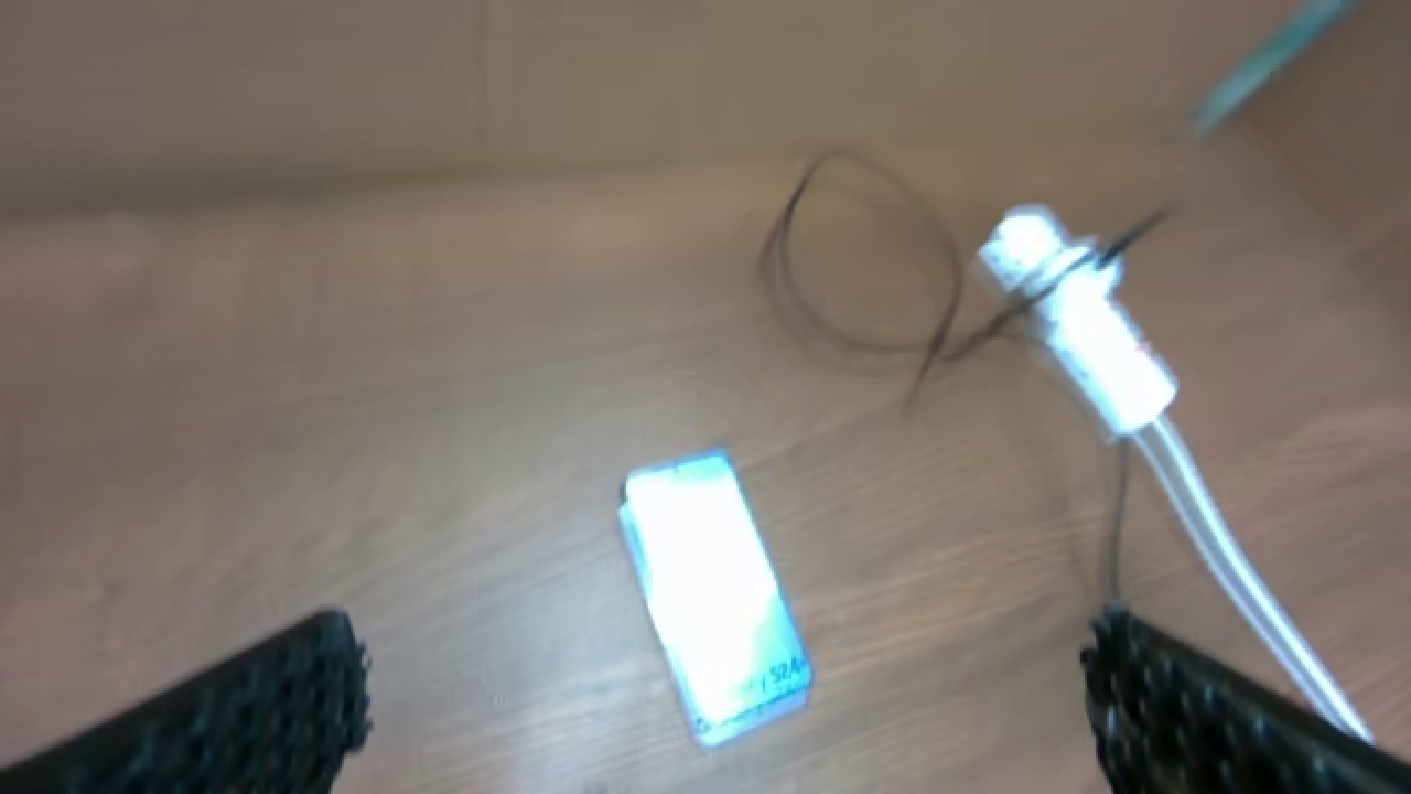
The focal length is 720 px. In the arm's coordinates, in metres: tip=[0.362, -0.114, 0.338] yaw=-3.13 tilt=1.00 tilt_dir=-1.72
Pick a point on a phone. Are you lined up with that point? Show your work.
Phone: at (728, 631)
Going straight down, the gripper lands at: (545, 770)
Gap right in the picture ≈ 0.100 m
Gap up in the picture ≈ 0.077 m
Picture right, in the arm's axes = (cos(yaw), sin(yaw)) = (cos(-3.13), sin(-3.13)) = (-1.000, -0.012)
Picture up, in the arm's axes = (-sin(yaw), cos(yaw)) = (0.012, -1.000)
Move = gap right * picture right + gap up * picture up = 0.100 * (-1.000, -0.012) + 0.077 * (0.012, -1.000) = (-0.099, -0.078) m
Goal = tip + move = (0.362, -0.114) + (-0.099, -0.078) = (0.263, -0.192) m
Distance to move = sqrt((-0.099)^2 + (-0.078)^2) = 0.126 m
Lined up (within 0.02 m)? 0.126 >= 0.02, so no
